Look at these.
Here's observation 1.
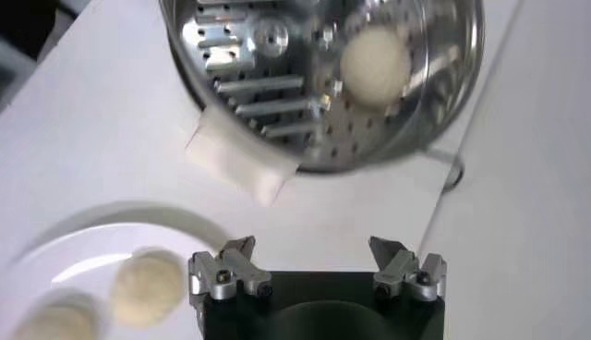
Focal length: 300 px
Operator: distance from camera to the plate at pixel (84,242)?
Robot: about 0.356 meters
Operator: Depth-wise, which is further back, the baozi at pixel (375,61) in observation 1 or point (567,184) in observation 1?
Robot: point (567,184) in observation 1
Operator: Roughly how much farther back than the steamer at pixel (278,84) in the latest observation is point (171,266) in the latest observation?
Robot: about 0.085 meters
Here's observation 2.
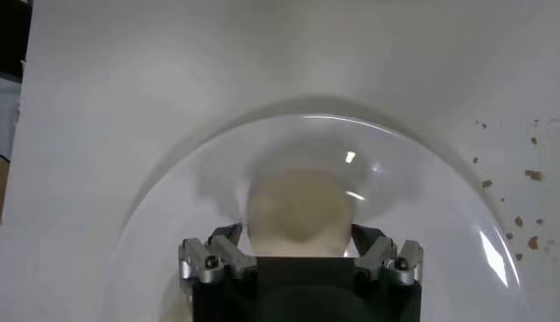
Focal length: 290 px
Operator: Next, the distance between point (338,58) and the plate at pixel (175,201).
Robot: about 0.183 meters
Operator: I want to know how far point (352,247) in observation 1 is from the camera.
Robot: about 0.468 meters
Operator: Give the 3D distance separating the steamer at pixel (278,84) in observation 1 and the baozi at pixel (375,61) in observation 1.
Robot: about 0.097 meters
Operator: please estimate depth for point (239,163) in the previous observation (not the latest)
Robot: about 0.236 meters
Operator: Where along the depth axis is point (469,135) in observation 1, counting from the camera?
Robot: about 0.547 meters
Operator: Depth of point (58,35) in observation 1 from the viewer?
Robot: about 0.777 meters
